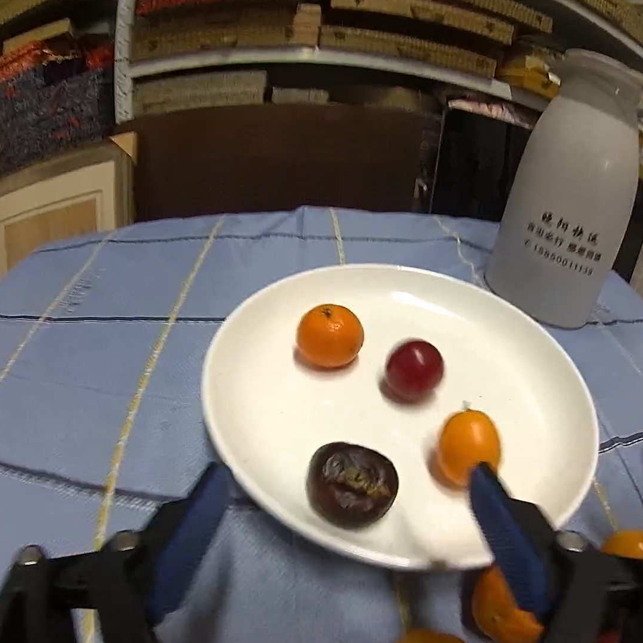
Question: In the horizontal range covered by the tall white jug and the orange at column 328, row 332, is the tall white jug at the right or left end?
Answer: Right.

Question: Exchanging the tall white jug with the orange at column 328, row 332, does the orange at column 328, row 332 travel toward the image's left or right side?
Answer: Right.

